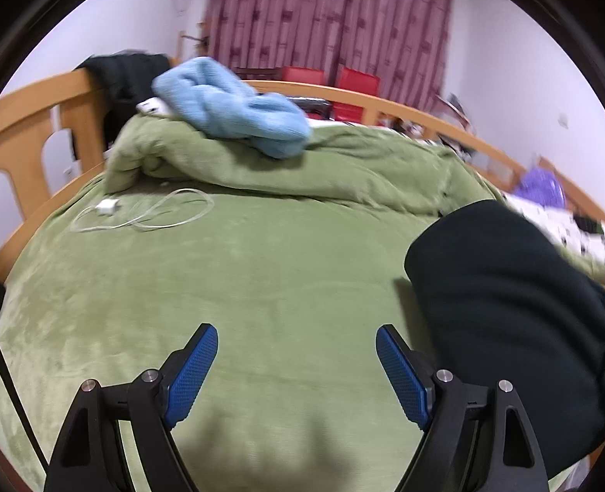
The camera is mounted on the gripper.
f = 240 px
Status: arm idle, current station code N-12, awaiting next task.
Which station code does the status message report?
N-12
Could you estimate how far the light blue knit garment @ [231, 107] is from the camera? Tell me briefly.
The camera is separated from the light blue knit garment @ [231, 107] by 42.2 centimeters.
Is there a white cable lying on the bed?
Yes, a white cable is lying on the bed.
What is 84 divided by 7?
Twelve
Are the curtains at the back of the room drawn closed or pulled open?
Drawn closed
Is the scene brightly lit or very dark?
The scene is brightly lit.
